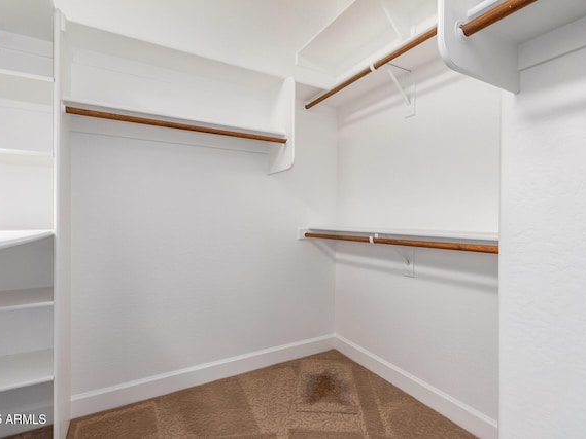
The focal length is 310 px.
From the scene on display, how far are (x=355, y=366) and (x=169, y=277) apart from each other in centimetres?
140

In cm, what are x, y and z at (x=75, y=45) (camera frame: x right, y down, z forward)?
(-112, -90, 162)

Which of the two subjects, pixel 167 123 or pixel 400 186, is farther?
pixel 400 186

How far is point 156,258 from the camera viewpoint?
186 centimetres

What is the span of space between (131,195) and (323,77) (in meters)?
1.53

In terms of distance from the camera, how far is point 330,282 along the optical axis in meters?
2.46

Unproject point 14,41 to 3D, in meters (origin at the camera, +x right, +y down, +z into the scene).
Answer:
(-1.21, -0.78, 1.38)

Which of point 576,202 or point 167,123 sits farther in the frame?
point 167,123

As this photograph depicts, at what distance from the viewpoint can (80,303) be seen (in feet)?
5.54

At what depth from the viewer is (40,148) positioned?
4.66 ft

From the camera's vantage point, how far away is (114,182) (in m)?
1.76

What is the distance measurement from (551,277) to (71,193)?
80.0 inches

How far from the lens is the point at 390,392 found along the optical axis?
1.83 m

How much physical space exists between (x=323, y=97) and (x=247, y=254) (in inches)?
46.6

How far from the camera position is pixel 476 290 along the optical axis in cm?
148

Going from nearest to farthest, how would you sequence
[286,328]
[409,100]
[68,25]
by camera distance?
1. [68,25]
2. [409,100]
3. [286,328]

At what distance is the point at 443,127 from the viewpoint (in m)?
1.63

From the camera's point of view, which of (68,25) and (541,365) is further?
(68,25)

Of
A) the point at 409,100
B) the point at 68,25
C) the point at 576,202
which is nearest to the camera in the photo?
the point at 576,202

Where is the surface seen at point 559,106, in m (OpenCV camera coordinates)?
(0.62, -0.27, 0.70)

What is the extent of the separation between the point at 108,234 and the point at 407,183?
175 cm

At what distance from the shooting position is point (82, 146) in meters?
1.68

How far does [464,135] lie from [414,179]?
1.20 feet
